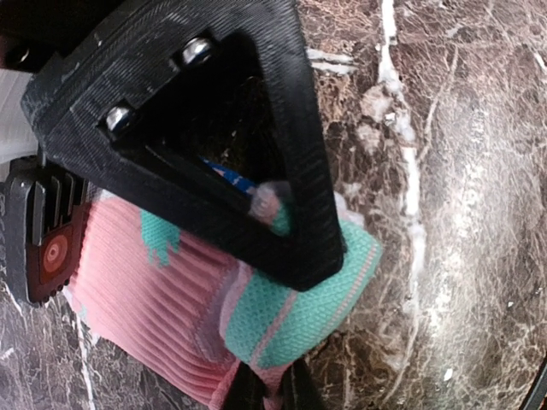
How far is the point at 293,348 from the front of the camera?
7.2 centimetres

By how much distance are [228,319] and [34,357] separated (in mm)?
208

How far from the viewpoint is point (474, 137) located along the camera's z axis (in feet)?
0.282

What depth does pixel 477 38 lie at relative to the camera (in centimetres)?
8.6

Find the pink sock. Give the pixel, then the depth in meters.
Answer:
(145, 299), 0.103 meters

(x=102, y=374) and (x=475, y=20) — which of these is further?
(x=102, y=374)

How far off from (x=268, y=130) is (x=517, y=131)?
9.9 cm

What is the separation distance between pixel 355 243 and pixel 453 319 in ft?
0.168

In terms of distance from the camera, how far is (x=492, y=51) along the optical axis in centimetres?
8.4

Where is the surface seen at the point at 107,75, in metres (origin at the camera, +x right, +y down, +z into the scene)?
(-0.031, -0.026, 0.048)

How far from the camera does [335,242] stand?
2.80 inches

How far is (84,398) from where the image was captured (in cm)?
13.6

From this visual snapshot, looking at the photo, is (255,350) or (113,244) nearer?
(255,350)

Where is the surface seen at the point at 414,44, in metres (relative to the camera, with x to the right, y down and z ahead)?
(0.059, -0.065, 0.096)

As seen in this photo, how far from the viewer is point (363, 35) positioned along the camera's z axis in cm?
10.3

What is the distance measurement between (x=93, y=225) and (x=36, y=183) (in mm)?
42

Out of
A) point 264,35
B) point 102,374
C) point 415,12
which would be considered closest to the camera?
point 264,35

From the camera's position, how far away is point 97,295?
110mm
